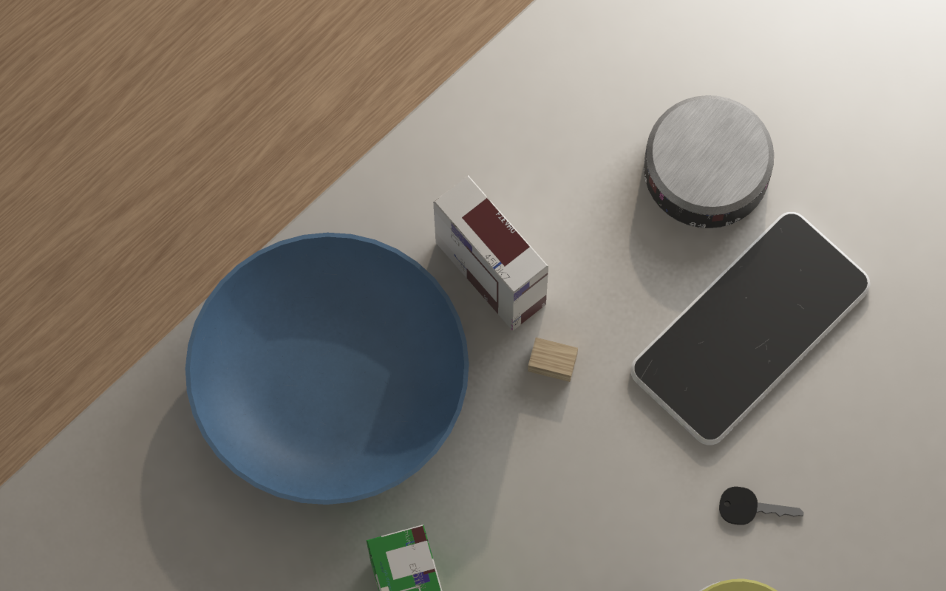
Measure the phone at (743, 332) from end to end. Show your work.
True size ≈ 16.1 cm
Endpoints: (666, 410), (833, 244)
Apparent size = √((833 - 666)² + (410 - 244)²) = 235 px
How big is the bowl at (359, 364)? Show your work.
True size ≈ 18.2 cm
Endpoints: (186, 382), (467, 354)
Apparent size = √((467 - 186)² + (382 - 354)²) = 282 px
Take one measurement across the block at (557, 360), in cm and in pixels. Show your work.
True size ≈ 2.9 cm
Endpoints: (531, 354), (574, 364)
Apparent size = √((574 - 531)² + (364 - 354)²) = 44 px
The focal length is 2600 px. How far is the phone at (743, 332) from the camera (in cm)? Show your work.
Distance from the camera = focal length × true size / apparent size = 2600 × 16.1 / 235 = 178.1 cm
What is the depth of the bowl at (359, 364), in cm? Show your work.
Distance from the camera = focal length × true size / apparent size = 2600 × 18.2 / 282 = 167.8 cm
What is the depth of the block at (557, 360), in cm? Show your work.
Distance from the camera = focal length × true size / apparent size = 2600 × 2.9 / 44 = 171.4 cm
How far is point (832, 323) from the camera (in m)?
1.713
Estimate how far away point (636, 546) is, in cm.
167.6
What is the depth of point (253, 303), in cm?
171.1
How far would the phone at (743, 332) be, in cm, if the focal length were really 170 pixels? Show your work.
Distance from the camera = focal length × true size / apparent size = 170 × 16.1 / 235 = 11.6 cm
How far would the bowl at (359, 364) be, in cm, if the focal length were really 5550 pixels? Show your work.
Distance from the camera = focal length × true size / apparent size = 5550 × 18.2 / 282 = 358.2 cm
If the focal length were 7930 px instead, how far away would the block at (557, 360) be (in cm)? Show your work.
Distance from the camera = focal length × true size / apparent size = 7930 × 2.9 / 44 = 522.7 cm
